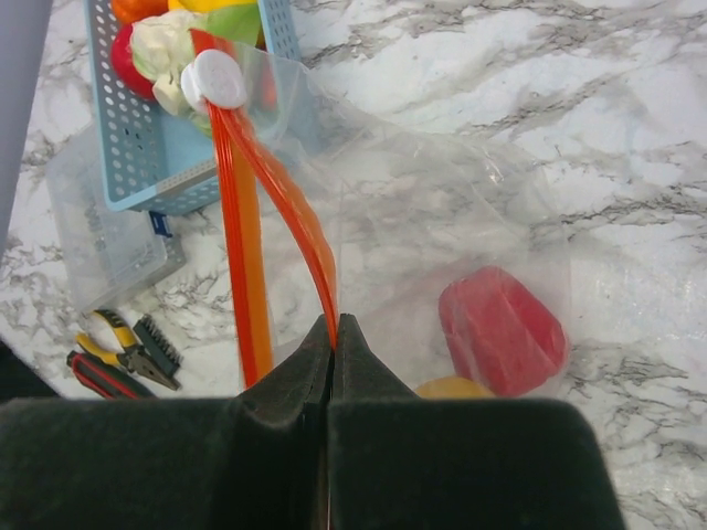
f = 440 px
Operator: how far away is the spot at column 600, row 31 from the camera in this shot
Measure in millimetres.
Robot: 339
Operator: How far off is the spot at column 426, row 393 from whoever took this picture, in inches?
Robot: 13.9
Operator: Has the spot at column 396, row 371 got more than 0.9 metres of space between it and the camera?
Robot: No
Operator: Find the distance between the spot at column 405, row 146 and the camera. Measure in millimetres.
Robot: 392
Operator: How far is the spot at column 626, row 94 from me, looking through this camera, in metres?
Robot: 0.326
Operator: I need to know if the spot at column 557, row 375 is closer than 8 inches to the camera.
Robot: No
